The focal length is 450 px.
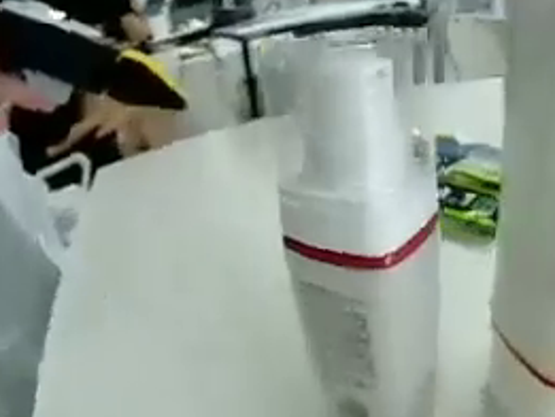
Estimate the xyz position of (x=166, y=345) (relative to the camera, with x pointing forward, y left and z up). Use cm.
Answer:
(20.2, 5.4, -6.3)

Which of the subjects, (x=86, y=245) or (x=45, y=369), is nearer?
(x=45, y=369)

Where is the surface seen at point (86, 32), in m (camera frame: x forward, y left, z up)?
(0.218, 0.108, 0.098)

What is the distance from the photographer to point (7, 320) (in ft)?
0.768

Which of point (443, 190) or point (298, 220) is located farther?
point (443, 190)

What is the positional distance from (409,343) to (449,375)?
0.248ft

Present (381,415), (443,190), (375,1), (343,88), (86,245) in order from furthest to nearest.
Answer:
(375,1) → (86,245) → (443,190) → (381,415) → (343,88)

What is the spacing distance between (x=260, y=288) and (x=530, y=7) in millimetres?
182

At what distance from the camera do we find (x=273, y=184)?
1.175 feet

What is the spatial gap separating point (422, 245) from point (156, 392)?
0.457 ft

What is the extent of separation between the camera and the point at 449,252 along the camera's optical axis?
226mm

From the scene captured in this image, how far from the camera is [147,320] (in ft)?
0.733

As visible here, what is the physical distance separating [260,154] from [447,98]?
272 mm

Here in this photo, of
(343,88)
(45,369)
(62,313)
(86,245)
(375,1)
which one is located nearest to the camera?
(343,88)

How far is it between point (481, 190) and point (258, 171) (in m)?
0.193

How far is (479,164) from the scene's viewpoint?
31.6 centimetres

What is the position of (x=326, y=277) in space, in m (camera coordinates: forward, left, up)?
(0.091, -0.010, -0.014)

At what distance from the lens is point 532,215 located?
0.318 ft

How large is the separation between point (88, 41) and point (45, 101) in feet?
0.153

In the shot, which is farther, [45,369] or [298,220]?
[45,369]

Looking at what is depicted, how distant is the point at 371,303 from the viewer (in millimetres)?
87

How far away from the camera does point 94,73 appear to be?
0.732ft

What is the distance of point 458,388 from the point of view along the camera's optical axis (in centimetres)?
14.4
